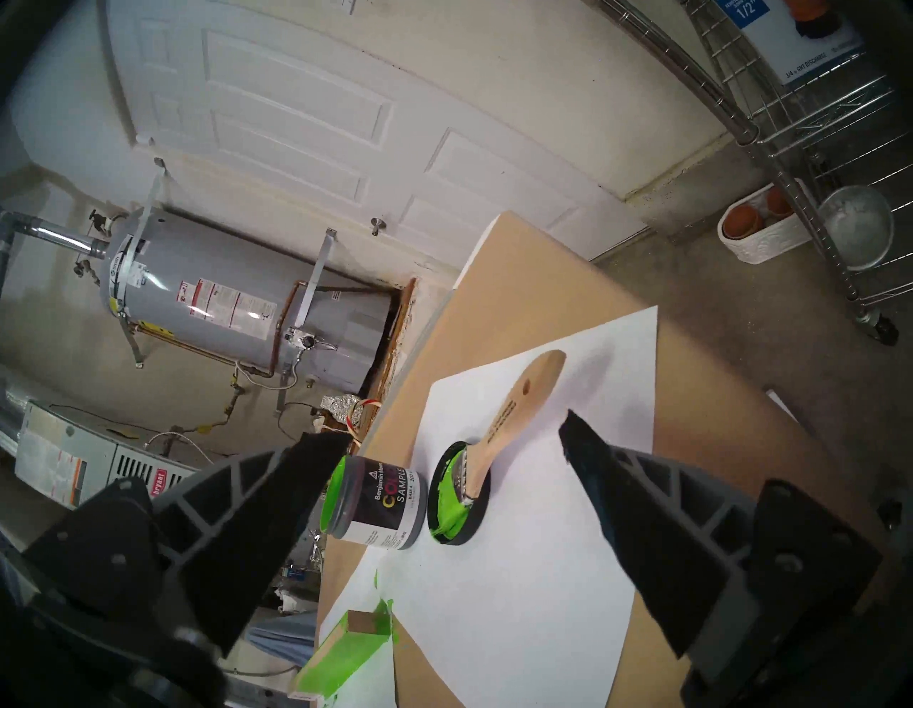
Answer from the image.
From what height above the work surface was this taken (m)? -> 0.130
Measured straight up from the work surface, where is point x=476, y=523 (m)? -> 0.000
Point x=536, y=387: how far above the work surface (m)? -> 0.041
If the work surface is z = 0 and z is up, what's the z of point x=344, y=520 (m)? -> 0.066
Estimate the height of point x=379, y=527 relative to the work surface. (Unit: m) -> 0.036
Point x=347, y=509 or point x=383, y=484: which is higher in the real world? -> point x=347, y=509
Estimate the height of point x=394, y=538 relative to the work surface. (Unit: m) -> 0.020
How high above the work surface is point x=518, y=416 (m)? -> 0.037
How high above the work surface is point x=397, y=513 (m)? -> 0.025
